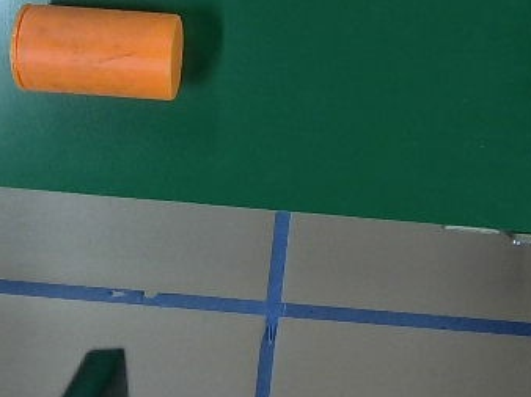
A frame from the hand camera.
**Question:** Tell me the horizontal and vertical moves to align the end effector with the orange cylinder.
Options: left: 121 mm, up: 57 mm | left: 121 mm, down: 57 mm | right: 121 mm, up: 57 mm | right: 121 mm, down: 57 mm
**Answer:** left: 121 mm, up: 57 mm

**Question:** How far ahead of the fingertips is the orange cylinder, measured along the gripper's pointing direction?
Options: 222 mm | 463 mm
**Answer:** 222 mm

